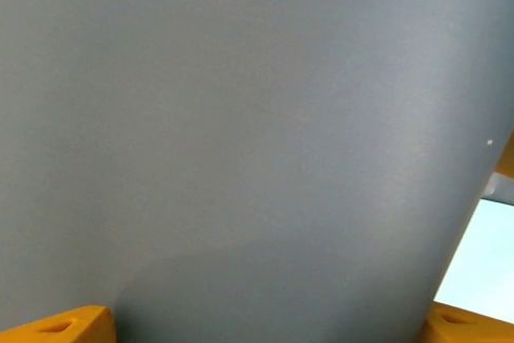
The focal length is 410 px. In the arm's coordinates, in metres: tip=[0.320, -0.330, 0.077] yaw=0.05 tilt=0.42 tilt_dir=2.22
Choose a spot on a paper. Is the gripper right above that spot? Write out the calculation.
Paper: pixel (233, 153)
Going straight down, the gripper lands at: (252, 319)
Offset right in the picture ≈ -0.001 m
Offset up in the picture ≈ 0.039 m
Picture right, in the arm's axes = (cos(yaw), sin(yaw)) = (cos(0.05), sin(0.05)) = (0.999, 0.050)
Picture up, in the arm's axes = (-sin(yaw), cos(yaw)) = (-0.050, 0.999)
Move = offset right · picture right + offset up · picture up = -0.001 · (0.999, 0.050) + 0.039 · (-0.050, 0.999) = (-0.003, 0.039) m
Goal = tip + move = (0.320, -0.330) + (-0.003, 0.039) = (0.317, -0.291) m
Length of the move = √((-0.003)² + 0.039²) = 0.039 m
Lined up (within 0.02 m)? 0.039 ≥ 0.02, so no
